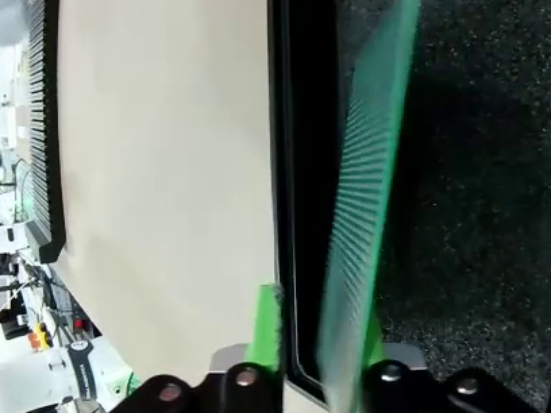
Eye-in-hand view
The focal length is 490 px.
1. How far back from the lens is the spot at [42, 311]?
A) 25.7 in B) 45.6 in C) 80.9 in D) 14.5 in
C
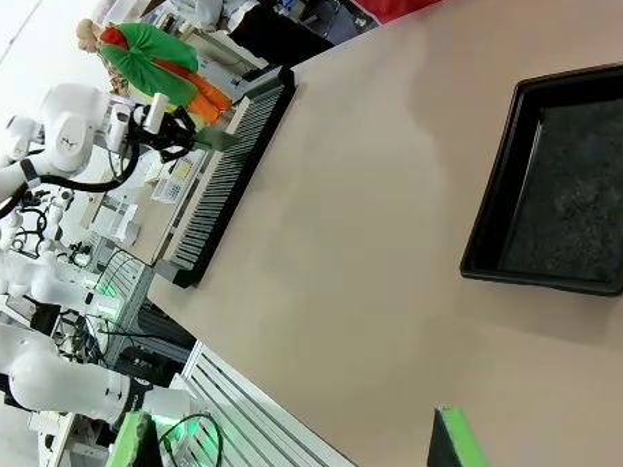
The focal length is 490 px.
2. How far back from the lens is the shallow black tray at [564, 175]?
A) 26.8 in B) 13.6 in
B
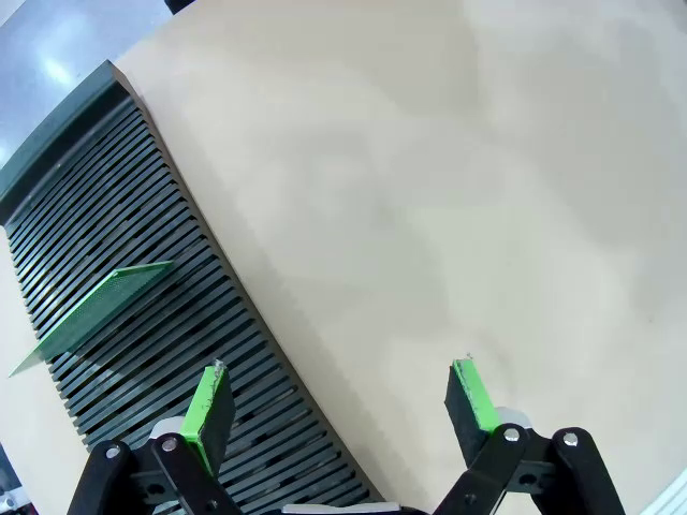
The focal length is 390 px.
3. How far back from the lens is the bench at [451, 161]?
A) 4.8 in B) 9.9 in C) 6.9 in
B
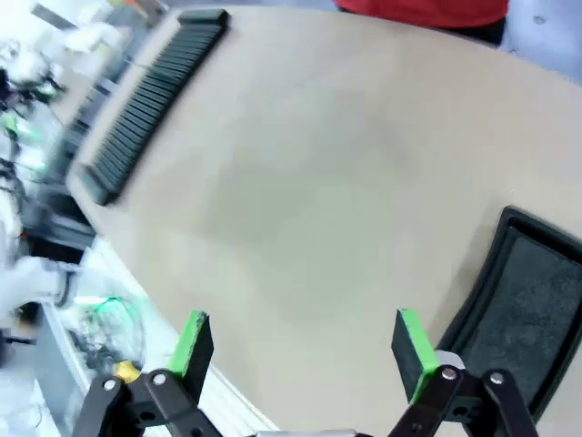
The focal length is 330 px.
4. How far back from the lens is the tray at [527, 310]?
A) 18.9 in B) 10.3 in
B
